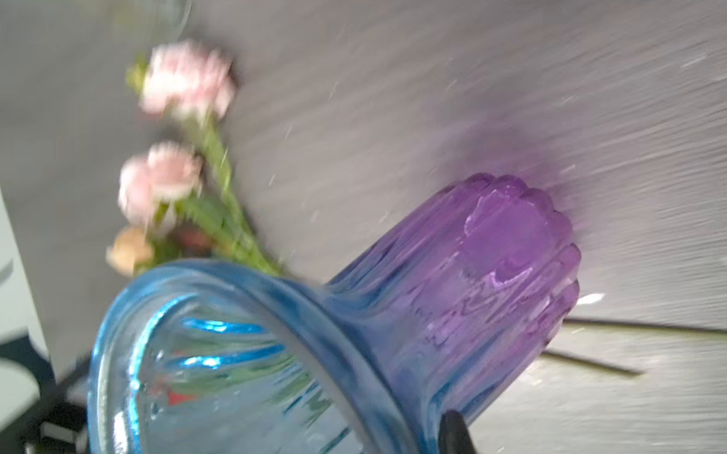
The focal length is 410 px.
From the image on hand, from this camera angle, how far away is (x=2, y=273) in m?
0.69

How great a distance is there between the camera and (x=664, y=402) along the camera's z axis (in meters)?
0.24

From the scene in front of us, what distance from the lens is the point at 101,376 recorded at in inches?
4.65

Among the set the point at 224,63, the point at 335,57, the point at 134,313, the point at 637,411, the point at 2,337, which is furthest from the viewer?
the point at 2,337

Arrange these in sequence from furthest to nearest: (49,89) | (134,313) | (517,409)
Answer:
(49,89), (517,409), (134,313)

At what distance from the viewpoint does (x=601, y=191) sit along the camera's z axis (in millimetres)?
238

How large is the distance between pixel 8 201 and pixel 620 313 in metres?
0.76

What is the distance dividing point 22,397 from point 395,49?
2.430ft

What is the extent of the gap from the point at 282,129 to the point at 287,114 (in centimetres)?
1.3

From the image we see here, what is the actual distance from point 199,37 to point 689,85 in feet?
1.30

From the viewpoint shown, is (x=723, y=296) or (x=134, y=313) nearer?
(x=134, y=313)

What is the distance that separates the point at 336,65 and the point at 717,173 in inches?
10.62

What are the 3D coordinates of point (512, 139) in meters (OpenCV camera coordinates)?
(0.101, -0.056, 0.262)

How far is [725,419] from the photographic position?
225mm

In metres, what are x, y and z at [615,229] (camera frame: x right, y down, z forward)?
(0.160, 0.002, 0.238)

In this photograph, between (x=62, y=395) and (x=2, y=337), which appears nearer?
(x=62, y=395)

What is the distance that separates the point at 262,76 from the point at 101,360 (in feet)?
0.96

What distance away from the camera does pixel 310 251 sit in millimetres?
372

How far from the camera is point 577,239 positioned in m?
0.25

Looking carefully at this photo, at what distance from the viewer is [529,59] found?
24.6 cm

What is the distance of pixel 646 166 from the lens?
22.2 centimetres

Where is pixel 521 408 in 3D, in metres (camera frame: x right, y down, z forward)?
(0.117, 0.126, 0.295)

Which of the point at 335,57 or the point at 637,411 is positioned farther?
the point at 335,57
